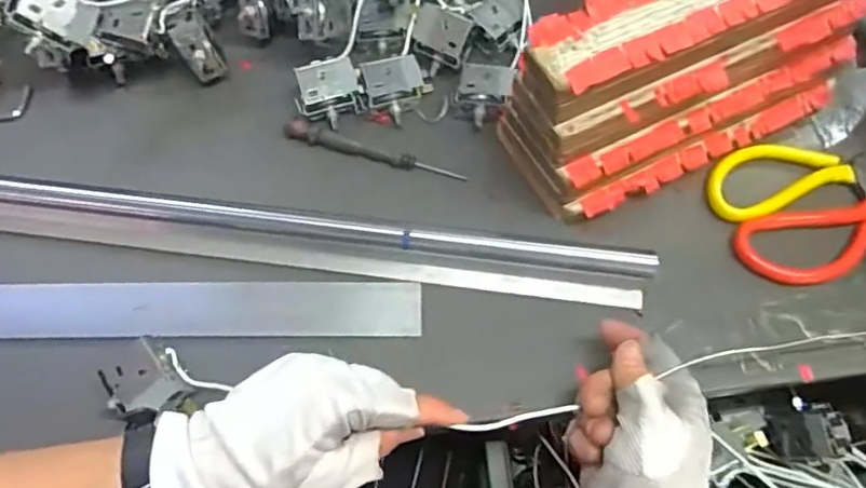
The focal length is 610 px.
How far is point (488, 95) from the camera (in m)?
0.46
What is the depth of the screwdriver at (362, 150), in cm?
46.3
